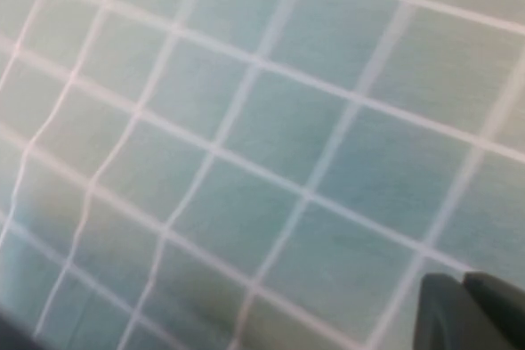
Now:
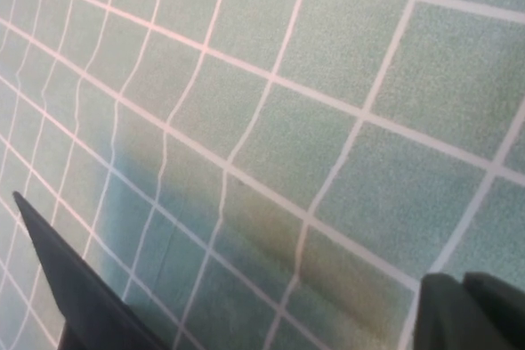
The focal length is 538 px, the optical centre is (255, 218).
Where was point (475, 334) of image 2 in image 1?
on the gripper
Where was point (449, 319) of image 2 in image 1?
on the gripper
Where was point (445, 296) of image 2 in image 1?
on the gripper
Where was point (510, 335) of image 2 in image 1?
on the gripper
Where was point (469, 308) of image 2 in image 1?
on the gripper
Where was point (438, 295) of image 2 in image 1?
on the gripper
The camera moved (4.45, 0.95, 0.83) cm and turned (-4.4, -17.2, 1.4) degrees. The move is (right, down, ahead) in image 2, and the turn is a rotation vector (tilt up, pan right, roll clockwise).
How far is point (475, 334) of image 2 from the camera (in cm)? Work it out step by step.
In image 1: it moves with the camera, so can't triangulate
Depth ≈ 8.0 cm
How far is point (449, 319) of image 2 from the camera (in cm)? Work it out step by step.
In image 1: it moves with the camera, so can't triangulate
Depth ≈ 8.7 cm
